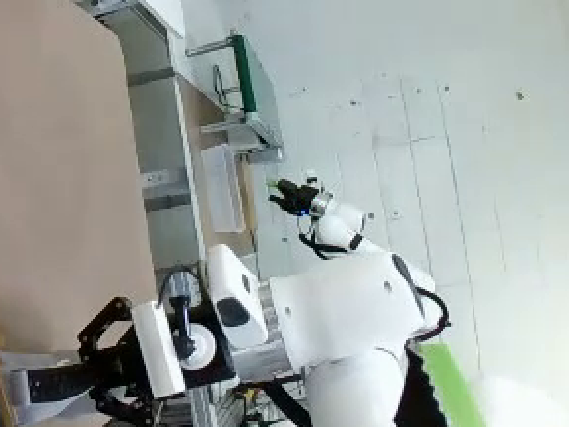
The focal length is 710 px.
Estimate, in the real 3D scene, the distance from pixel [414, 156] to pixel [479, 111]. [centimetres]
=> 38.8
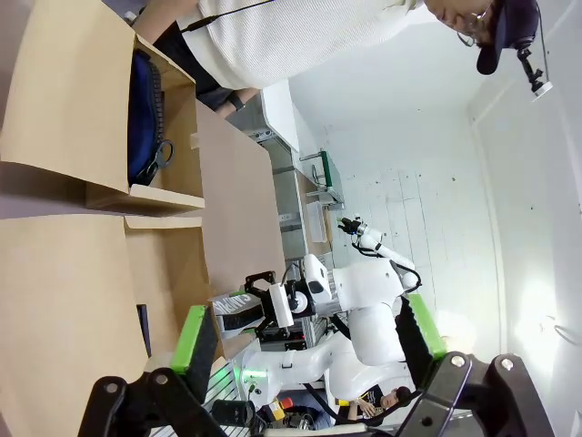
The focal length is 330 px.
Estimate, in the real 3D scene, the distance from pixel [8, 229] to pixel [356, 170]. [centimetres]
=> 342.9
